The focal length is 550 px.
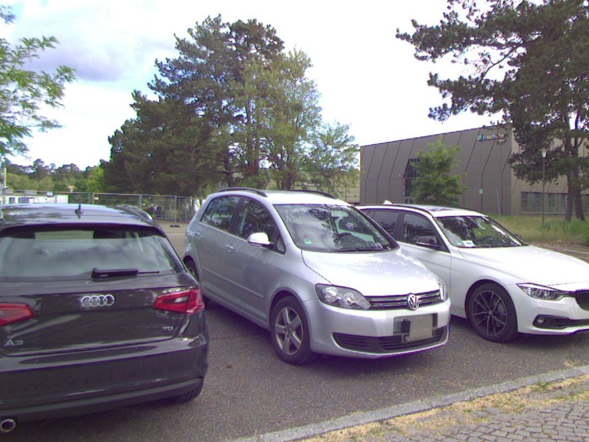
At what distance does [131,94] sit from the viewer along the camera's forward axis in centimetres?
4713

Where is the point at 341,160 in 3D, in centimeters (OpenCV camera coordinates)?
(391, -477, 4456)

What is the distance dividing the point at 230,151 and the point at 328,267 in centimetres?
4480

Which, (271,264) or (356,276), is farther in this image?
(271,264)

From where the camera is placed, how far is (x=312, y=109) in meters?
44.0

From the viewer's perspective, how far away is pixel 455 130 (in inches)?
2446

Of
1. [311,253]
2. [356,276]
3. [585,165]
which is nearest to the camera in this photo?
[356,276]

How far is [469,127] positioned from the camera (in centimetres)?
6026

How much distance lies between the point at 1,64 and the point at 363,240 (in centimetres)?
772

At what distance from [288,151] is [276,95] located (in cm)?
577

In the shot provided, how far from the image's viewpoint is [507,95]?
15.0 m

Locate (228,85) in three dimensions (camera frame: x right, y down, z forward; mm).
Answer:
(-5574, -11052, 46381)

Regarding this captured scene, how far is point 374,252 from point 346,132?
4026 cm

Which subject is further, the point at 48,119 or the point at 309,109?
the point at 309,109

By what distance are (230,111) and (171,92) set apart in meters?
7.36

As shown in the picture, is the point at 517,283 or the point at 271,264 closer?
the point at 271,264

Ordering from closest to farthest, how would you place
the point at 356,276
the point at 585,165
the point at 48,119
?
the point at 356,276
the point at 48,119
the point at 585,165

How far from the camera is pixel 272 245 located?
556 cm

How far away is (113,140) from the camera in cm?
7402

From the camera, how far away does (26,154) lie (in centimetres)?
1488

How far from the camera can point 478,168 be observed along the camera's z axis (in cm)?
5932

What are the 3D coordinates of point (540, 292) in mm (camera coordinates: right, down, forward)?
(2640, 735, 5791)

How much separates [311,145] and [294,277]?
136 ft
